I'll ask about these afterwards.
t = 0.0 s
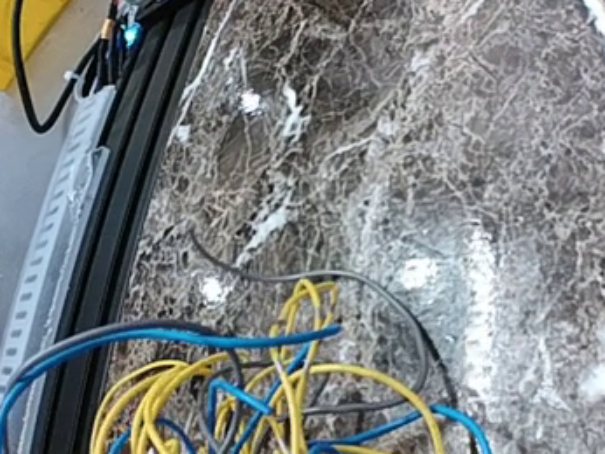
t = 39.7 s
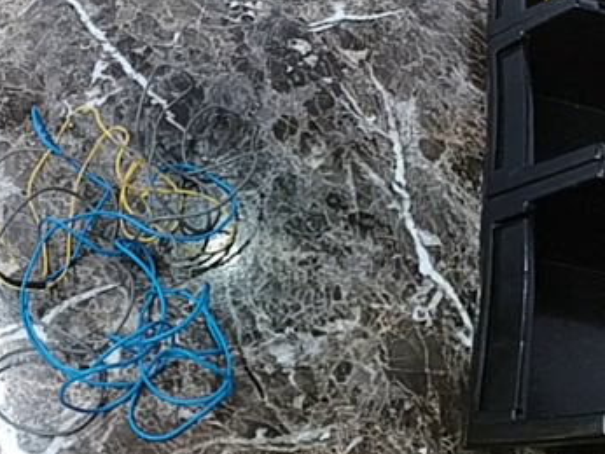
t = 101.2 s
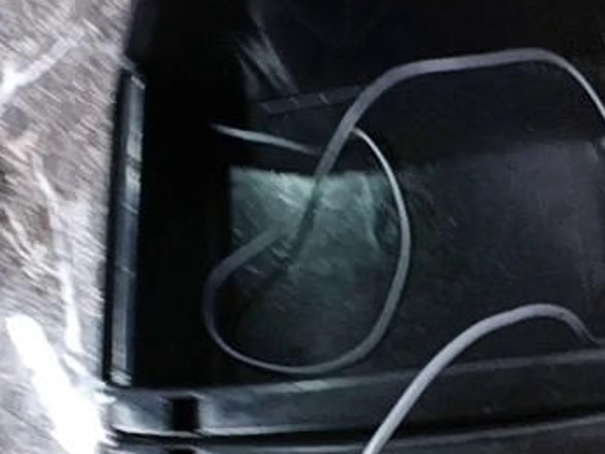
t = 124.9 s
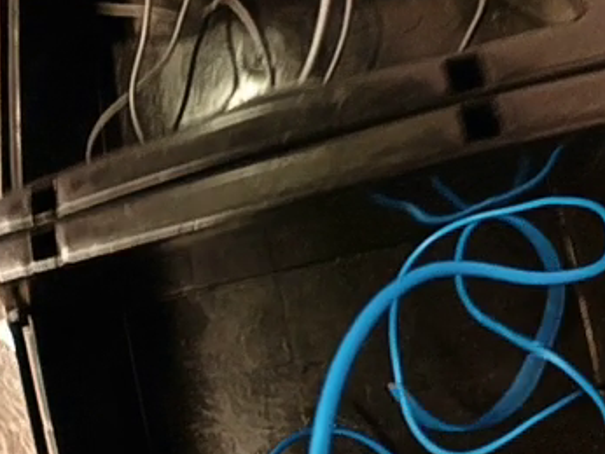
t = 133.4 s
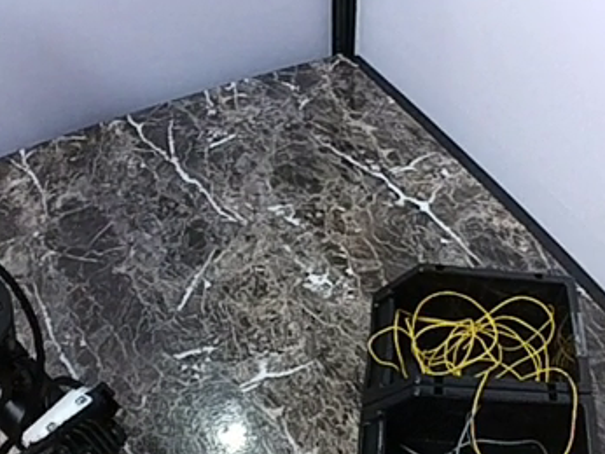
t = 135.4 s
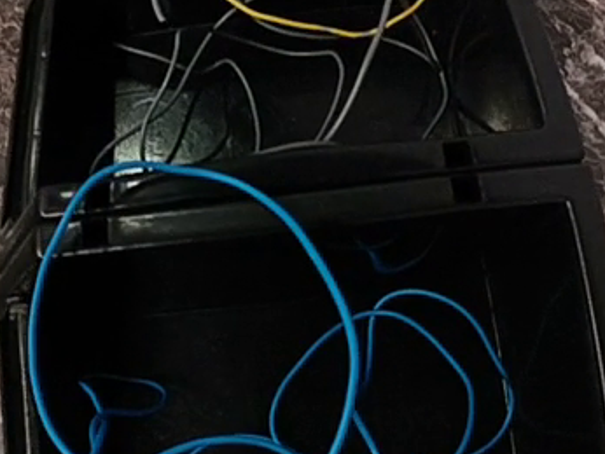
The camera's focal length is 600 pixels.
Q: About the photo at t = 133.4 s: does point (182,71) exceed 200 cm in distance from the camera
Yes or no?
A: no
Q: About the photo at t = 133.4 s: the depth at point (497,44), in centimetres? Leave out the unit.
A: 63.7
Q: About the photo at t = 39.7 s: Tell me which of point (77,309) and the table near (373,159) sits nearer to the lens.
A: point (77,309)
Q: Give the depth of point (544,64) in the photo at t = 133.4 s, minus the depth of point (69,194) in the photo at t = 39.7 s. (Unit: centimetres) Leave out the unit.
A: 26.4
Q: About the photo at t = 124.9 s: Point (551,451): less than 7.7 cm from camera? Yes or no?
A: no
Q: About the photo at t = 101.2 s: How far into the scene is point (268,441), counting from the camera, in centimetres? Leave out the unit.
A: 10.1
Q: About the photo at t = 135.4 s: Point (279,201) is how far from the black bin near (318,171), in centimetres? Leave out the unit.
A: 1.2
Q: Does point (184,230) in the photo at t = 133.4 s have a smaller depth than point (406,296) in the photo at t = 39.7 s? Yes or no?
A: no
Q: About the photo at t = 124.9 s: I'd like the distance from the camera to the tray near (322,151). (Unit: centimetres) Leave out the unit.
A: 10.4
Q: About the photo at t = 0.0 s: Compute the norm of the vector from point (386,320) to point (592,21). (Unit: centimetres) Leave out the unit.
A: 10.1
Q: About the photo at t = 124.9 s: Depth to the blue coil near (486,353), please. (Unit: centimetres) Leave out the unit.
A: 16.3
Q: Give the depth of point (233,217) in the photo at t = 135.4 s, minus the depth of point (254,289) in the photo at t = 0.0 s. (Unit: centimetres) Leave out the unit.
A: -5.6
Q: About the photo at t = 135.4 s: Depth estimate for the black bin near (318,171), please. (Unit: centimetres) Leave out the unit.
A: 14.1
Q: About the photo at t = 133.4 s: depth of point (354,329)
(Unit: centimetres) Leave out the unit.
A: 56.1
